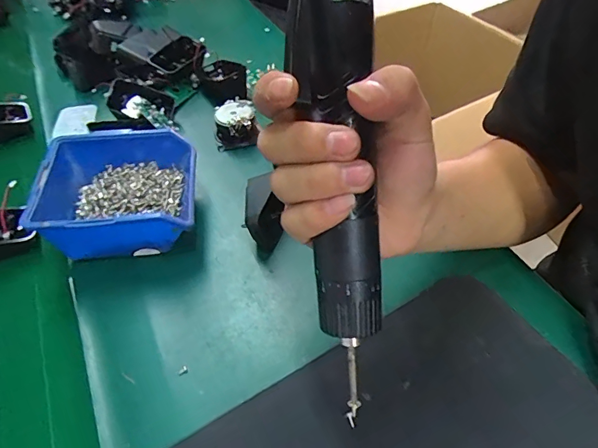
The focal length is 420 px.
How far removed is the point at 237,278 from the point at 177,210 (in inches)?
3.18

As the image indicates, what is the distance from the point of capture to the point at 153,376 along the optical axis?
294 millimetres

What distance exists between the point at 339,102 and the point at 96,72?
19.01 inches

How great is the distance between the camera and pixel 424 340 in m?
0.298

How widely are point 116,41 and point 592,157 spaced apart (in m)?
0.534

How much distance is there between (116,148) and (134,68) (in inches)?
7.02

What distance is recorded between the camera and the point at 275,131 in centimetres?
19.5

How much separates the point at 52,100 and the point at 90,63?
0.070 m

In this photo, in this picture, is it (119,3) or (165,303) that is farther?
(119,3)

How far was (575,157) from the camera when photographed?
29.4 centimetres

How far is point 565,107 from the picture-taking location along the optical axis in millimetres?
285

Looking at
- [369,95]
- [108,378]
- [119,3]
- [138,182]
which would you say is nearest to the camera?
[369,95]

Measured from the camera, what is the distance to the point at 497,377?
286mm

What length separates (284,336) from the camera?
12.31 inches

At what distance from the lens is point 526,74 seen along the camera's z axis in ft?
1.034

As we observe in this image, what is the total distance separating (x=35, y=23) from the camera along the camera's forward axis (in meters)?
0.672

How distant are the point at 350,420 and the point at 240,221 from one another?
0.199m

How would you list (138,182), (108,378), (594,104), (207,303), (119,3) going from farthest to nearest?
1. (119,3)
2. (138,182)
3. (207,303)
4. (108,378)
5. (594,104)

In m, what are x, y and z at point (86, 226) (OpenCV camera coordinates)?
(-0.158, 0.002, 0.309)

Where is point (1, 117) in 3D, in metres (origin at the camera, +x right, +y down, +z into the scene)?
(-0.333, -0.119, 0.465)

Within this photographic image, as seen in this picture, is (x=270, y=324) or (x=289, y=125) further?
(x=270, y=324)

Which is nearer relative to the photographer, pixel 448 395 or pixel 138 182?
pixel 448 395

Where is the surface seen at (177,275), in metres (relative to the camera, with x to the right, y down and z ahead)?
(-0.103, 0.044, 0.352)
